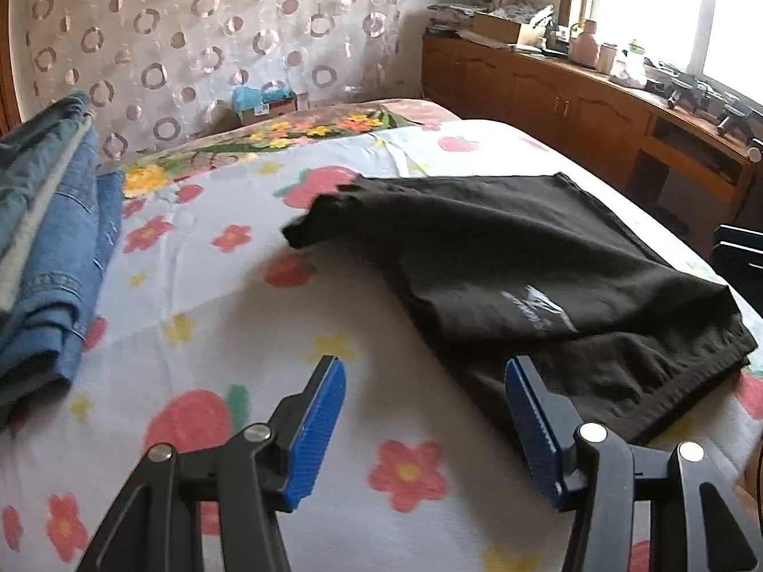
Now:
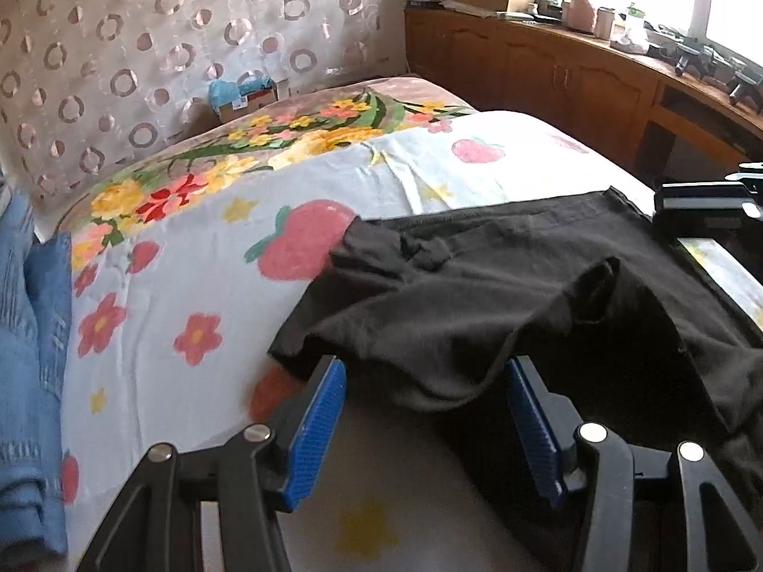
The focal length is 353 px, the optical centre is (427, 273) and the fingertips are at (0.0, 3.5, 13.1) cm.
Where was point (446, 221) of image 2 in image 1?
[422, 180]
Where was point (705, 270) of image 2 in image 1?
[633, 231]
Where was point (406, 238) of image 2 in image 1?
[392, 185]
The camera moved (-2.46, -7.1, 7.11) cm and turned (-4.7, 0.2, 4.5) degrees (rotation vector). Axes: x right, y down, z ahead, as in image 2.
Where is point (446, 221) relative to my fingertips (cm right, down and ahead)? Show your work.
Match in image 1: (422, 180)
Lens distortion: small
Without the rotation = (422, 180) rotated by (4.7, -0.2, -4.5) degrees = (412, 149)
Parallax in y = 149 − 221 = -72 px
Pixels from centre = 149 − 273 = -124 px
Depth = (focal length × move down − pixels from centre × move ahead) ÷ parallax = (353 × (-7.1) − (-124) × 7.11) ÷ (-72) = (-2506.3 − (-881.64)) ÷ (-72) = -1624.66 ÷ (-72) = 22.6 cm
Right of the camera = (x − centre x) × depth ÷ focal length = (446 − 427) × 22.6 ÷ 353 = 1.2 cm
Down from the camera = (y − centre y) × depth ÷ focal length = (221 − 273) × 22.6 ÷ 353 = -3.3 cm
Offset = (right, down, depth) − fingertips = (1.2, -3.3, 22.6) − (0.0, 3.5, 13.1) = (1.2, -6.8, 9.5) cm
Between the fingers? no
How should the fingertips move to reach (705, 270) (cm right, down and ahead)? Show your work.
Match in image 1: (633, 231)
Lens distortion: too large to triangulate
Depth by eye ≈ 19.1 cm
Right of the camera ≈ 19.5 cm
Down from the camera ≈ -0.2 cm
Offset = (right, down, depth) − fingertips = (19.5, -0.2, 19.1) − (0.0, 3.5, 13.1) = (19.5, -3.7, 6.0) cm
Between the fingers? no
